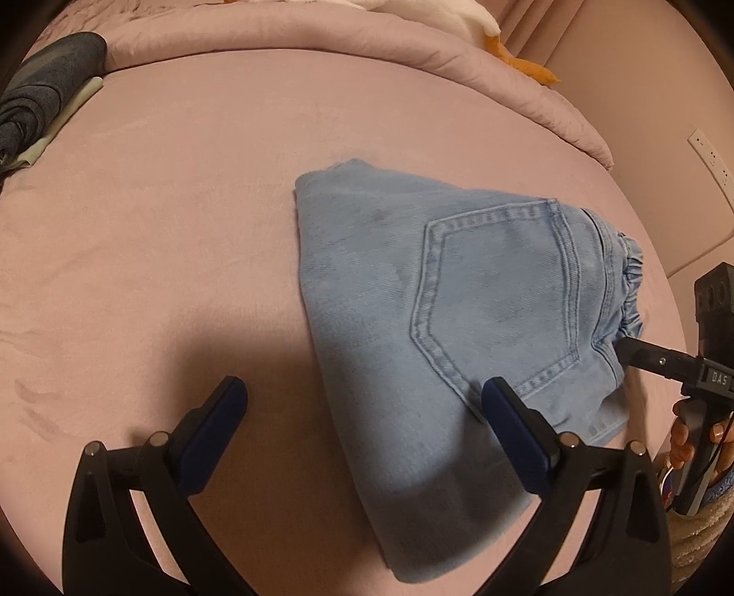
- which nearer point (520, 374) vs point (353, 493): Point (353, 493).
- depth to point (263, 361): 110 millimeters.
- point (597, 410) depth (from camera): 116 millimeters.
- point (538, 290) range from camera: 123 millimeters.
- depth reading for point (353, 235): 120 millimeters.
